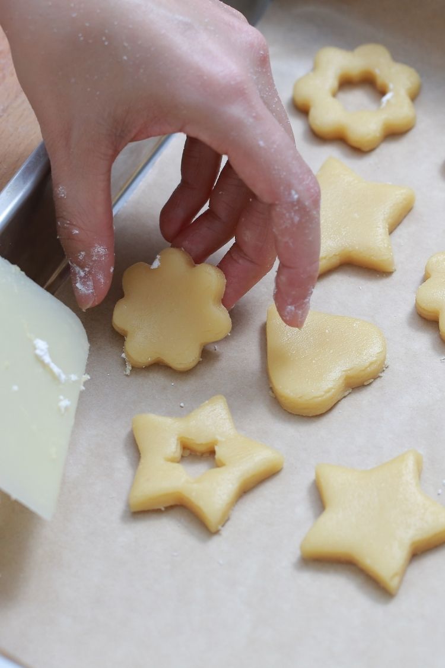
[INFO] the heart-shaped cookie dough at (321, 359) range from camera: 45 cm
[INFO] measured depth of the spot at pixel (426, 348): 46 cm
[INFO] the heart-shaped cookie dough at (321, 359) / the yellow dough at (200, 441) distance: 6 cm
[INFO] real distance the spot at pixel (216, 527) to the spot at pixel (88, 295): 10 cm
